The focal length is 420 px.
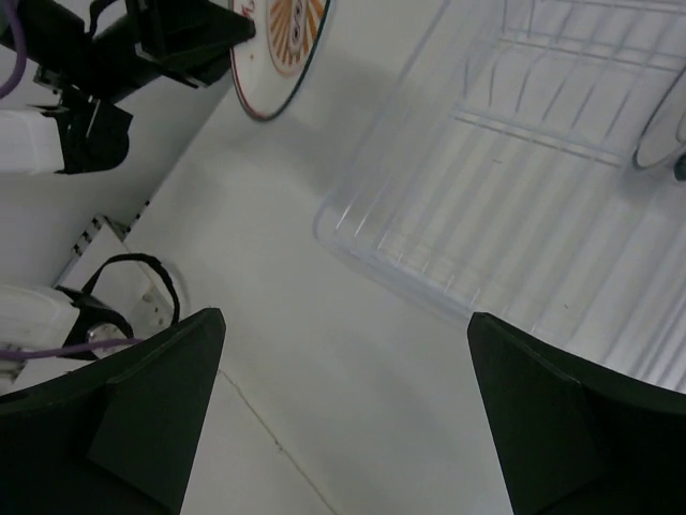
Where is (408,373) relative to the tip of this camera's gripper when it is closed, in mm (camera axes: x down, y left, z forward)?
(94, -63, 288)

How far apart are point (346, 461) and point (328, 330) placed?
0.463 ft

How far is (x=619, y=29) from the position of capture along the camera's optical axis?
1.449 feet

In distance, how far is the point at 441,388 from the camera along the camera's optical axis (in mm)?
418

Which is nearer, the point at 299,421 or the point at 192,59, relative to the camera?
the point at 192,59

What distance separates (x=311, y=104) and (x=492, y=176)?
0.290 m

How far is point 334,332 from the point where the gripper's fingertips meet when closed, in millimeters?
345

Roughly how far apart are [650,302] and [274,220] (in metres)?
0.433

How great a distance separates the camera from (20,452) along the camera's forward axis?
58 millimetres

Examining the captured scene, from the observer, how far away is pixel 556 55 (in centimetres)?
46.5

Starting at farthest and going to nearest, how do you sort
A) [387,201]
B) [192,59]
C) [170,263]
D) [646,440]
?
[170,263] → [387,201] → [192,59] → [646,440]

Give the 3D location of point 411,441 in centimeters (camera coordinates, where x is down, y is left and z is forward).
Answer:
(17.7, -6.0, 41.6)

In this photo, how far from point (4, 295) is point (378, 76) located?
1.617ft

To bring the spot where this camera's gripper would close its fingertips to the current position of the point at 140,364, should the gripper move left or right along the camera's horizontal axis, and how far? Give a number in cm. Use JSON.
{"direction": "left", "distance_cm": 4.5}

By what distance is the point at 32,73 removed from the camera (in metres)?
0.601

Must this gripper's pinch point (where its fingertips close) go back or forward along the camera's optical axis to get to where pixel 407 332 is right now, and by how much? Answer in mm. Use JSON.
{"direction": "forward", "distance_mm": 301}

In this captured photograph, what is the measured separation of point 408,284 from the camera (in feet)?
1.525

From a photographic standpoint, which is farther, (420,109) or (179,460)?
(420,109)

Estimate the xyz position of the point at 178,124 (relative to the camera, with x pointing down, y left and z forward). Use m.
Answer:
(-0.259, 0.324, 0.788)

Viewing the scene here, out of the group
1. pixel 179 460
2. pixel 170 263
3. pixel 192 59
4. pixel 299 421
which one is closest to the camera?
pixel 179 460

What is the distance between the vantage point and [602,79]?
1.424 ft

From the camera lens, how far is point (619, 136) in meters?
0.411

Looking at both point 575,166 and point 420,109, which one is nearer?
point 575,166

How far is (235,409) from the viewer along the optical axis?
516 millimetres

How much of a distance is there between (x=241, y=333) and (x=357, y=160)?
0.269 metres

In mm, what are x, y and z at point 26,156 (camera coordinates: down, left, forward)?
(-94, 287, 368)

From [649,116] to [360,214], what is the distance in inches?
12.25
